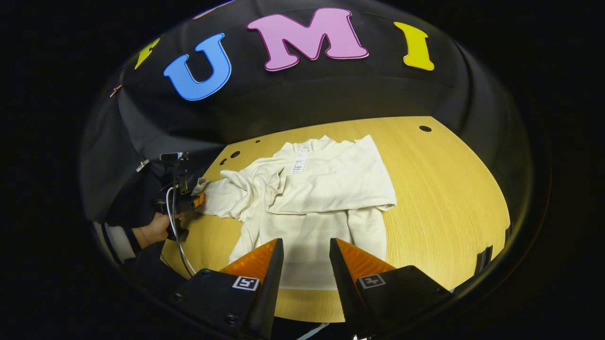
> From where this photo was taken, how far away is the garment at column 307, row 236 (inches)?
roughly 11.0 in
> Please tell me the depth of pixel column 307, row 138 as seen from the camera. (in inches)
roughly 23.9 in
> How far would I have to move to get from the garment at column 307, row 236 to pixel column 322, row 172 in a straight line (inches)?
roughly 7.8 in
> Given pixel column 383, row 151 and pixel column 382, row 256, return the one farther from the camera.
pixel column 383, row 151
